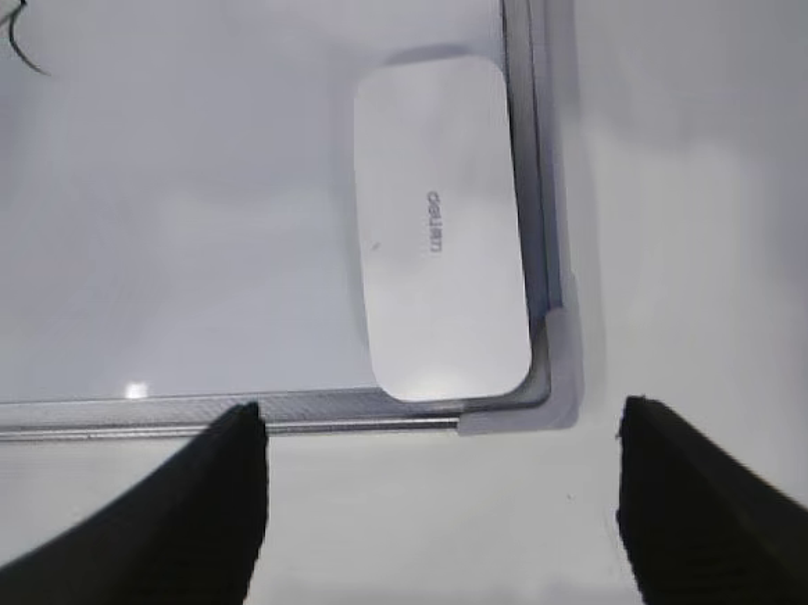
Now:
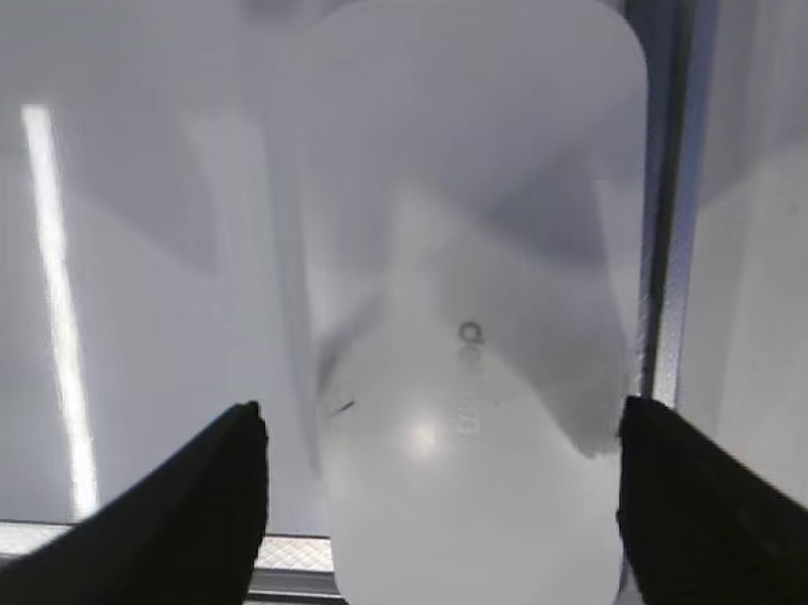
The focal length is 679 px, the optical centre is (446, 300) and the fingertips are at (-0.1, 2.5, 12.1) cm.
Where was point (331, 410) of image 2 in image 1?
[368, 249]
